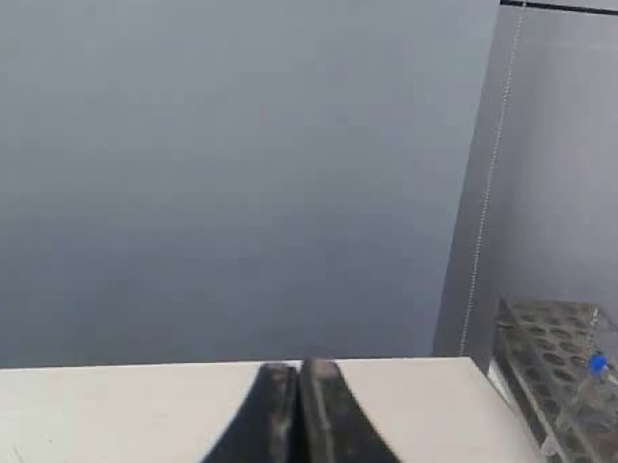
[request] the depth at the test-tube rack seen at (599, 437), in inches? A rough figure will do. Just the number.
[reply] 21
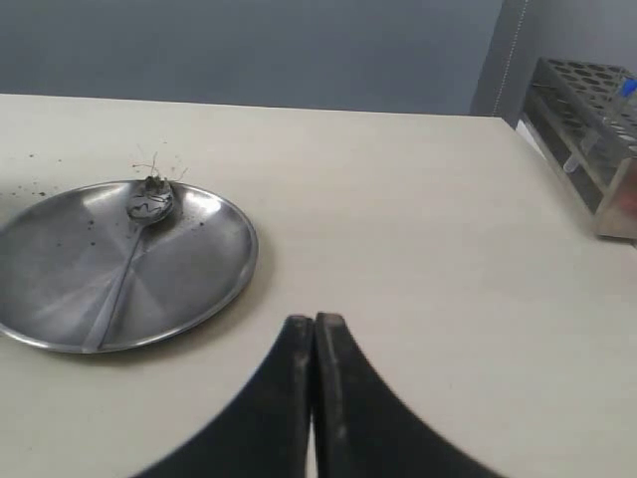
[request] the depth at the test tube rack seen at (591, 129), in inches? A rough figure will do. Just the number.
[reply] 20
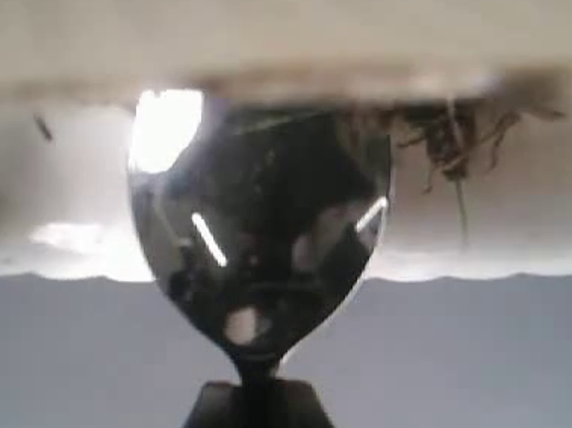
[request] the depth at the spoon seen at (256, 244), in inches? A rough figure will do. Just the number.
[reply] 4
